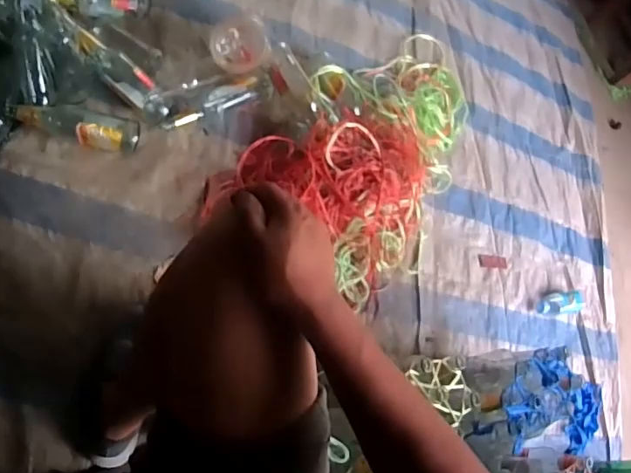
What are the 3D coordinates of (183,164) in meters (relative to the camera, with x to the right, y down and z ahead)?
(-0.261, -0.139, 1.031)

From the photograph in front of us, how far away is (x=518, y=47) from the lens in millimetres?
1669

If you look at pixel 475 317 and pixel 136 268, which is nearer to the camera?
pixel 136 268

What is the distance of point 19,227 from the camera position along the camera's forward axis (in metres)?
0.86

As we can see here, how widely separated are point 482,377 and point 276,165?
22.89 inches

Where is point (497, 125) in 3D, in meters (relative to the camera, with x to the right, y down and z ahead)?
(0.528, -0.314, 1.469)

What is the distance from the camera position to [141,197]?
0.99 metres

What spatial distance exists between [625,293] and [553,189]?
42.5 centimetres

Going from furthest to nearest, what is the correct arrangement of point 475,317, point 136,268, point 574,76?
1. point 574,76
2. point 475,317
3. point 136,268

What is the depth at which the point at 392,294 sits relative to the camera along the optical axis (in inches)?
43.91

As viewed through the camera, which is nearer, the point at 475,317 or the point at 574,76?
the point at 475,317

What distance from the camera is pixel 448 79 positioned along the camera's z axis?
55.09 inches

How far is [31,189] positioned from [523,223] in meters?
1.18

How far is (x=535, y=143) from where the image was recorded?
1514 millimetres

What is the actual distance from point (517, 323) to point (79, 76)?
114.6 cm

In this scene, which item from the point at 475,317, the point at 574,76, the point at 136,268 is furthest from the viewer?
the point at 574,76

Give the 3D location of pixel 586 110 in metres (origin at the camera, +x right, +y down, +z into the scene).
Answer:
(0.971, -0.433, 1.710)

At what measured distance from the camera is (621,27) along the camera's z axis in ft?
6.52

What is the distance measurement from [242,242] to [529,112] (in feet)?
4.44

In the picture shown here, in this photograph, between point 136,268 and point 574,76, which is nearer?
point 136,268

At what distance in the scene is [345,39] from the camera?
131.8 cm

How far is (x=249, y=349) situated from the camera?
1.514 feet

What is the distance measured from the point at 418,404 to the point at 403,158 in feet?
2.49
